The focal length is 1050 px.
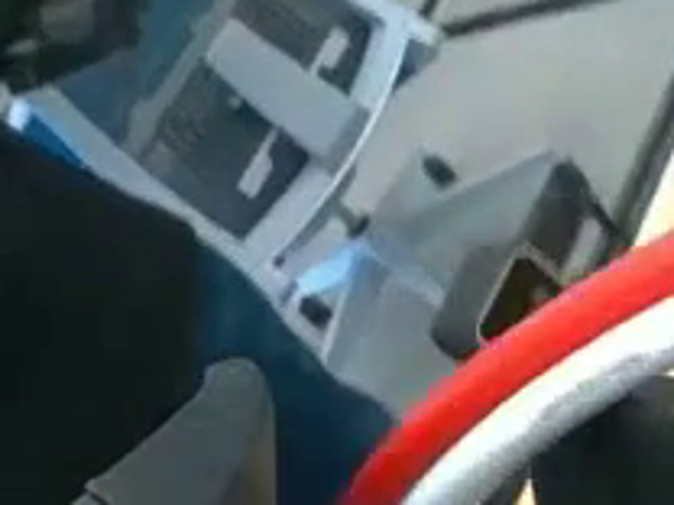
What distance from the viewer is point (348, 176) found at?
160.9 centimetres

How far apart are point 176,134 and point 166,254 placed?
87.1 centimetres

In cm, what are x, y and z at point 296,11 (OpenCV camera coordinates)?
(-6.5, -38.0, 163.1)

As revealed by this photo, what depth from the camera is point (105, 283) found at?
0.680m

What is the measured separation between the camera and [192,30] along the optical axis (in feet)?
5.112

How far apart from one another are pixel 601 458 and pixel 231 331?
0.679 m

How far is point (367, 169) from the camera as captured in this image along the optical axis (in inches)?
96.55

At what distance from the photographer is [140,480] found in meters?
0.077

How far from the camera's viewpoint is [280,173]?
1.566 metres

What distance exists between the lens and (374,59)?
1.649 metres

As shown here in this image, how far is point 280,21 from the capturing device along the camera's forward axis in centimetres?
161.6

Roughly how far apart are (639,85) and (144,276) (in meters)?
1.462

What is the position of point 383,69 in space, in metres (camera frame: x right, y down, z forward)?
(0.072, -0.290, 1.647)

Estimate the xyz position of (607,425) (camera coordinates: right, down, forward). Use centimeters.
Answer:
(2.2, 1.4, 8.8)

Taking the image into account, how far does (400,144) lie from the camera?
244.7 cm
